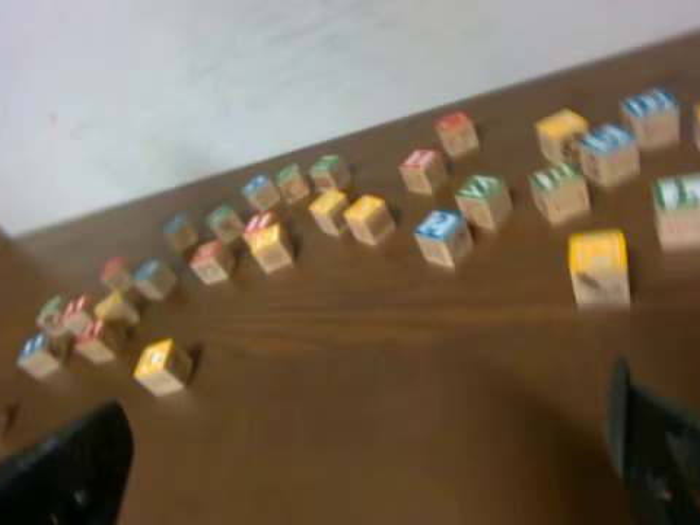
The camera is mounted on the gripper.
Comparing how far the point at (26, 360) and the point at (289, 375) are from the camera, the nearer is the point at (289, 375).
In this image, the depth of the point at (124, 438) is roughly 3.6 inches.
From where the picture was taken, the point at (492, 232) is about 14.8 inches away.
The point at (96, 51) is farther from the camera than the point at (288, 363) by 10.2 inches.
